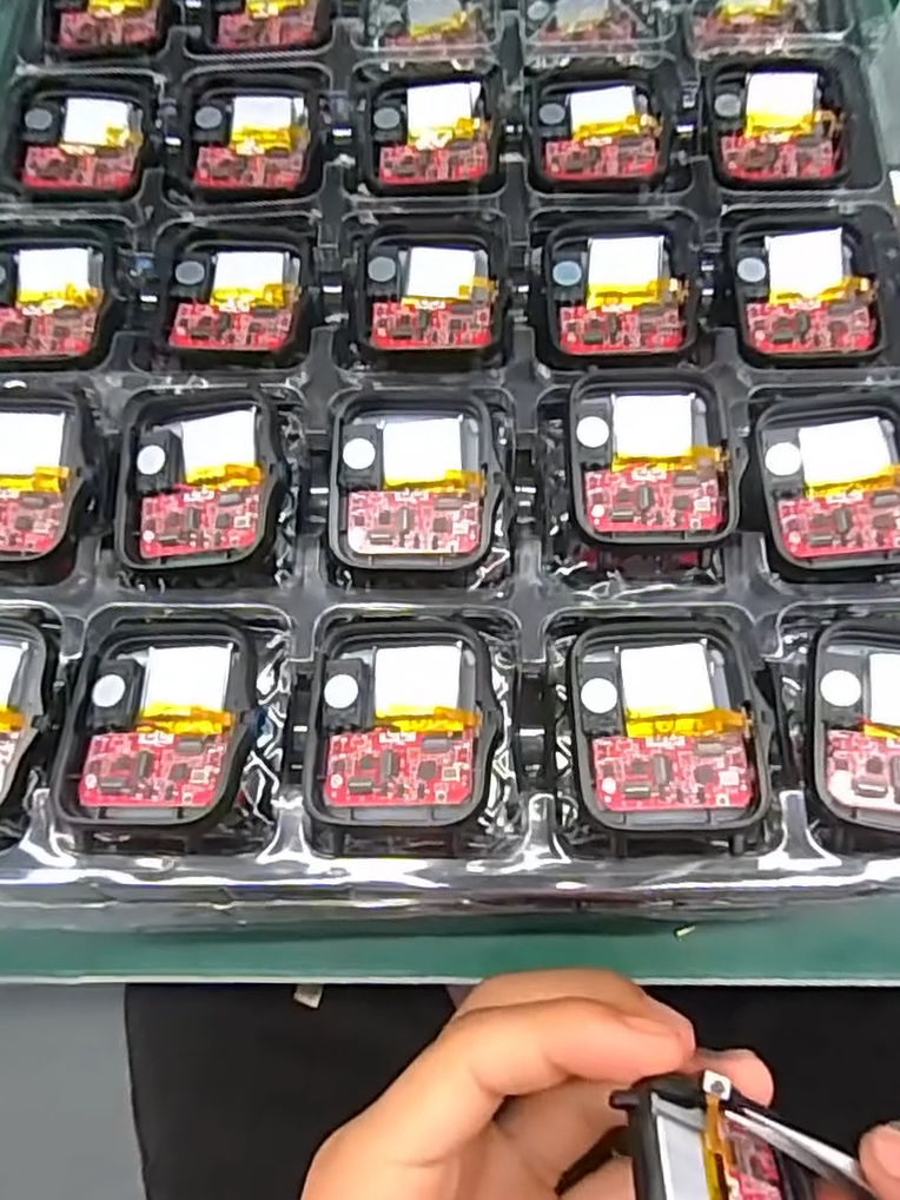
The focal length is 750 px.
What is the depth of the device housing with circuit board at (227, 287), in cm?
19.5
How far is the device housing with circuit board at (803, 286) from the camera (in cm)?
19.2
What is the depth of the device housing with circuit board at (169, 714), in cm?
15.7
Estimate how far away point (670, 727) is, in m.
0.149
